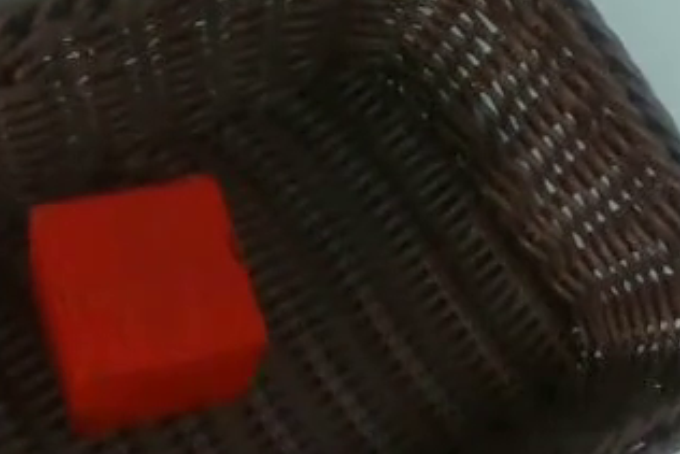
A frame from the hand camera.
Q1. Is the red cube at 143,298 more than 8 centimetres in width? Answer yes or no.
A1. no

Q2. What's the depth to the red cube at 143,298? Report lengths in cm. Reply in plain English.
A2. In this image, the depth of the red cube at 143,298 is roughly 33.0 centimetres.

